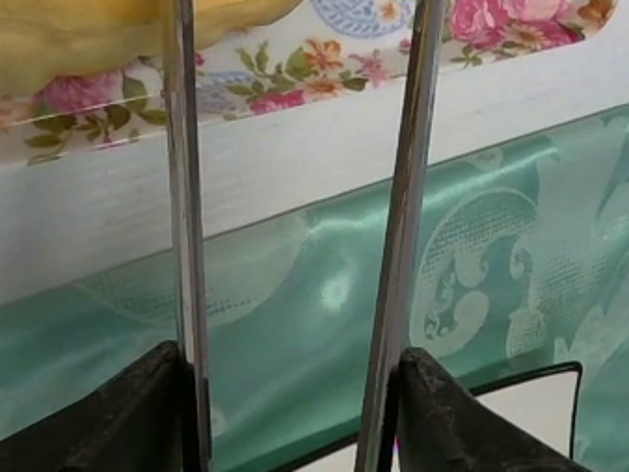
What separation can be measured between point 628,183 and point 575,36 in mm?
79

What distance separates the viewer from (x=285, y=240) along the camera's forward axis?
25.9 centimetres

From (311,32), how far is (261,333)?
0.348 feet

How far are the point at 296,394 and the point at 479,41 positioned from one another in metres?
0.151

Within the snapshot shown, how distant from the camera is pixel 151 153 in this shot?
23.8cm

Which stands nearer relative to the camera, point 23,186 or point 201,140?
point 23,186

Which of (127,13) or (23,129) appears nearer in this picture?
(127,13)

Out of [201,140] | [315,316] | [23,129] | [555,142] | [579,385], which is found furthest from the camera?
[579,385]

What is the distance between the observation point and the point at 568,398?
324 millimetres

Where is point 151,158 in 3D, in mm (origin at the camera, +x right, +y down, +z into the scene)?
(-53, -25, 238)

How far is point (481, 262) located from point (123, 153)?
15.0 centimetres

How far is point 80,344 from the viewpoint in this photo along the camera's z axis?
0.774 ft

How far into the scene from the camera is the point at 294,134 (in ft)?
0.848

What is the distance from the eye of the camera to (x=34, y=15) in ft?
0.533

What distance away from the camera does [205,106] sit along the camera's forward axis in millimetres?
239

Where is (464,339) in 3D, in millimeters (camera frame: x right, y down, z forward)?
(64, 44, 310)

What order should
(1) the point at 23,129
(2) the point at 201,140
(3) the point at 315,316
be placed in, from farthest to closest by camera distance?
(3) the point at 315,316 > (2) the point at 201,140 > (1) the point at 23,129

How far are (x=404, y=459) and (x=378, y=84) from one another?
0.546 ft

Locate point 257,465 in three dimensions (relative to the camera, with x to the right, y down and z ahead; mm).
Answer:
(-22, 88, 275)

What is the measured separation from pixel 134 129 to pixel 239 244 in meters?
0.053

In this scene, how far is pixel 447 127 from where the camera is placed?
287mm

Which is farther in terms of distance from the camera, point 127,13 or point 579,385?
point 579,385

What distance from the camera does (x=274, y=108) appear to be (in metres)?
0.245
